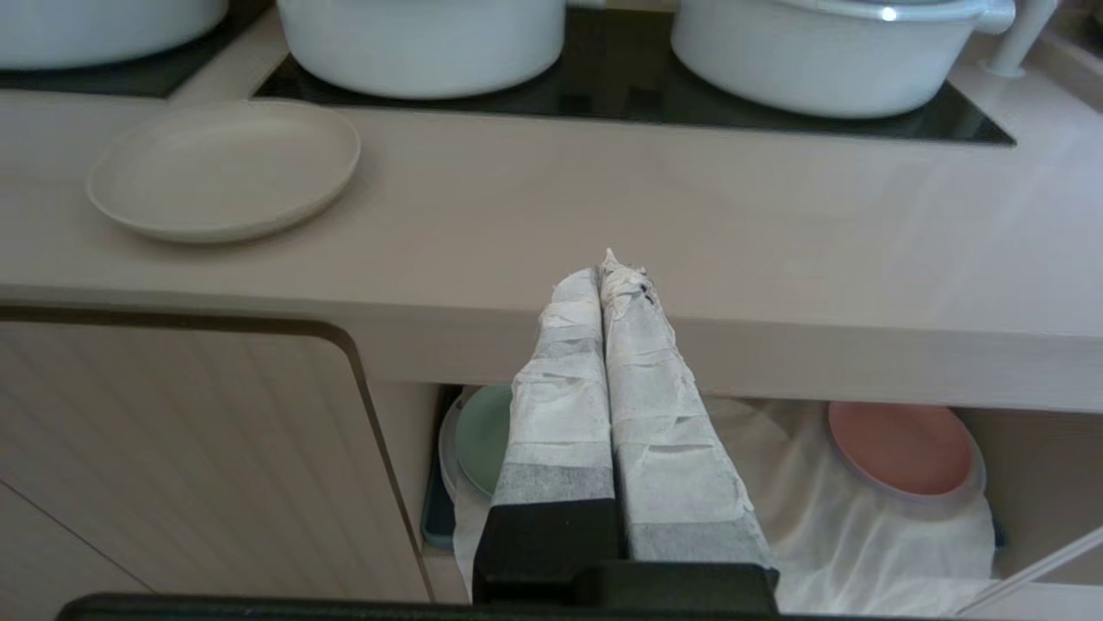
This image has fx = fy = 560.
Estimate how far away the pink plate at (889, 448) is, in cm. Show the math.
True size ≈ 19.0 cm
Endpoints: (838, 446), (973, 453)
Size in the image = √((973 - 838)² + (453 - 446)²) = 135 px
Distance = focal length × true size / size in the image = 560 × 19.0 / 135 = 78.8 cm
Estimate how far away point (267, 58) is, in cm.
62.3
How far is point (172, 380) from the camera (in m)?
0.428
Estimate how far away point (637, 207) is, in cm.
46.0
